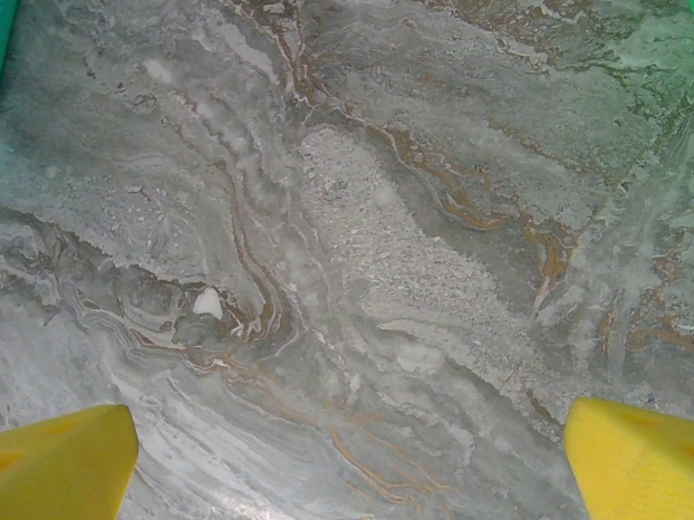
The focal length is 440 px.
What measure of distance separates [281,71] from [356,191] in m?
0.101

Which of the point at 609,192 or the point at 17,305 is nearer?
the point at 609,192

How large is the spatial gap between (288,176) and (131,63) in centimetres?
16.9

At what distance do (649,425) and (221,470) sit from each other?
9.20 inches

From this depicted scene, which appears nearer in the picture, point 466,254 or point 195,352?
point 466,254

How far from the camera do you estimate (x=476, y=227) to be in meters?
0.232

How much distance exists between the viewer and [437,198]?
0.240m

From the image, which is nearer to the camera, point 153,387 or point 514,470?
point 514,470

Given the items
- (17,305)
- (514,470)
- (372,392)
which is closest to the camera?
(514,470)

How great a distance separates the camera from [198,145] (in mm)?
294

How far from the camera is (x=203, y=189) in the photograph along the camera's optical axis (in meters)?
0.287

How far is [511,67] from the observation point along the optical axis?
0.788 feet

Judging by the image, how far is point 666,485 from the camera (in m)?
0.067

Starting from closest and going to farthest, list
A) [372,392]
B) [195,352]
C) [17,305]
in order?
[372,392]
[195,352]
[17,305]

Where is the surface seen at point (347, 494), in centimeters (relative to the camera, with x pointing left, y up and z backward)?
(0.0, -12.4, -22.8)

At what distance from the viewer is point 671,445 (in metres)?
0.070

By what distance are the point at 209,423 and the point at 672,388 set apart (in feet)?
0.788

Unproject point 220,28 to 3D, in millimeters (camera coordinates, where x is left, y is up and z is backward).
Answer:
(90, 164, -305)

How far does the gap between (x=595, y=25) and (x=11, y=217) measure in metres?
0.418

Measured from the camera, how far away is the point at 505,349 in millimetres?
218

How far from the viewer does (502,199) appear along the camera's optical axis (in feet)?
0.755

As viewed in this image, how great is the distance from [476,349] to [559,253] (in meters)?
0.064

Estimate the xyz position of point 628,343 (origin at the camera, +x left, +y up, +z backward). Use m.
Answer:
(-0.132, -0.039, -0.202)
